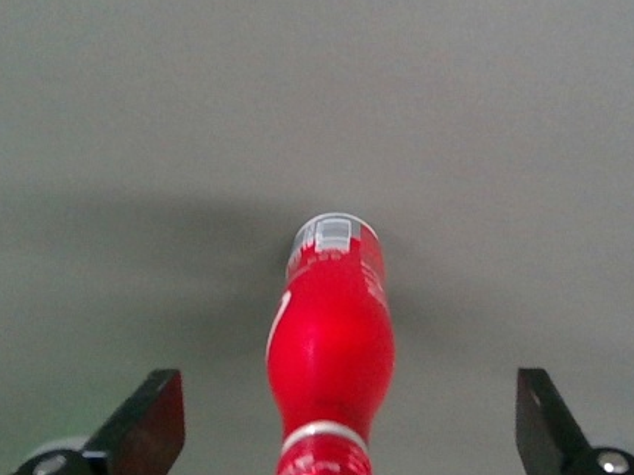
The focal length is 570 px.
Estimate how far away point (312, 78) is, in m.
0.302
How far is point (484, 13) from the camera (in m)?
0.300
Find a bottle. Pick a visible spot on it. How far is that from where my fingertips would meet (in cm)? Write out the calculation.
Where the fingertips would meet: pixel (343, 379), depth ≈ 15.5 cm
Bottle: pixel (331, 341), depth ≈ 19.6 cm
Forward = object depth − fingertip depth = 19.6 − 15.5 = 4.1 cm
Right of the fingertips ≈ -0.7 cm
Down from the fingertips ≈ 0.1 cm
Total distance = √(forward² + right² + down²) = √(4.1² + (-0.7)² + 0.1²) = 4.2 cm
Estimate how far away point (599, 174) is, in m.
0.329
